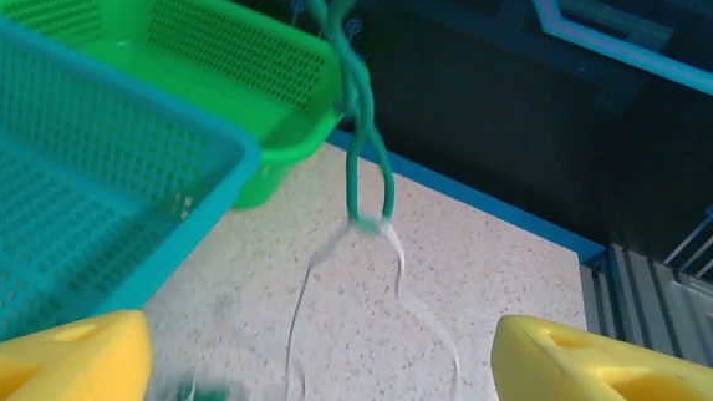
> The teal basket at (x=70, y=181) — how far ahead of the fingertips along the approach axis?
About 11.8 inches.
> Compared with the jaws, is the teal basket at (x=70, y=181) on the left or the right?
Left.
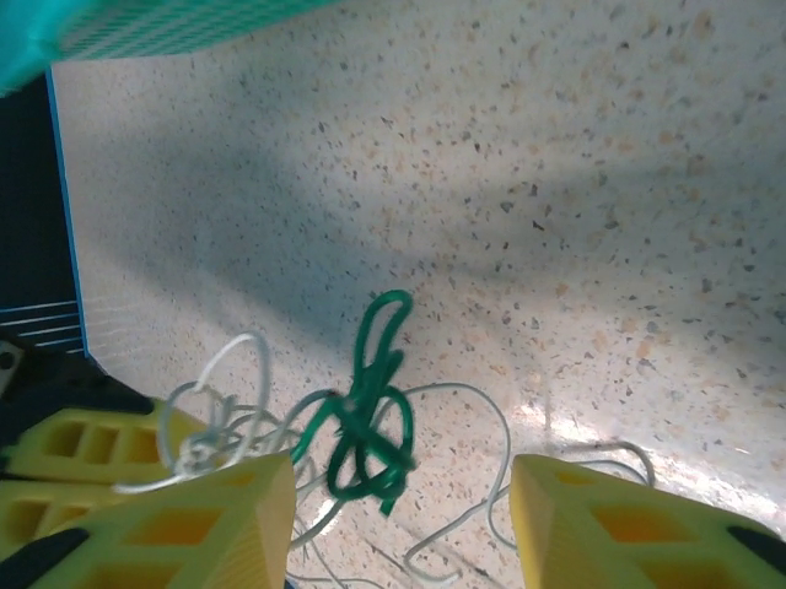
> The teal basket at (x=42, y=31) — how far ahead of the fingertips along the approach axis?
About 1.7 inches.
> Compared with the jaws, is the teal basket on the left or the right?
Left.
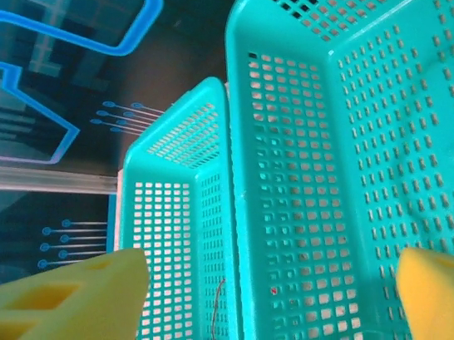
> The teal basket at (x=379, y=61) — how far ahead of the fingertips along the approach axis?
About 8.9 inches.
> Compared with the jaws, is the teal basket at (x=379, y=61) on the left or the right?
Right.
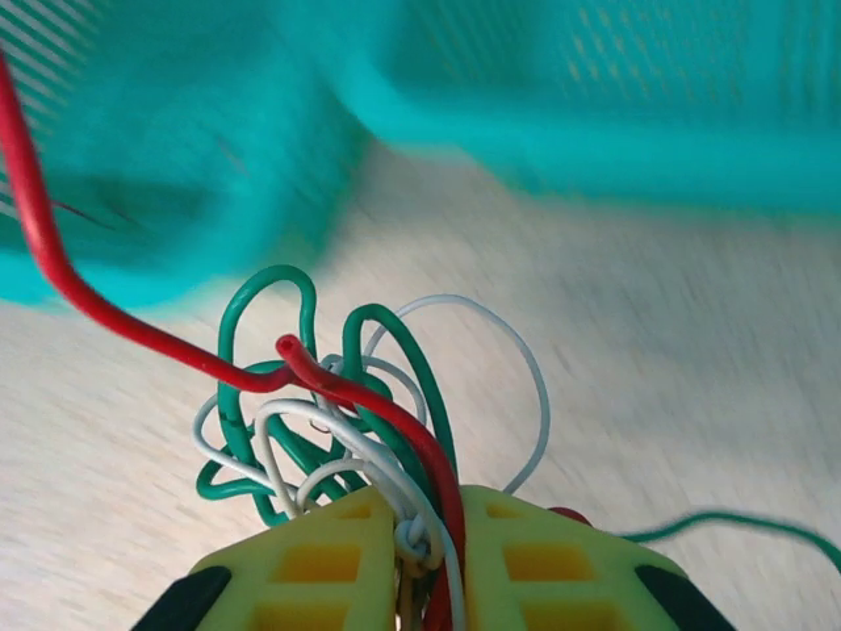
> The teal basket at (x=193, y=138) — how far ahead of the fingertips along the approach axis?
About 9.1 inches.
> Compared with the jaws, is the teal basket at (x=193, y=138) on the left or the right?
Left.
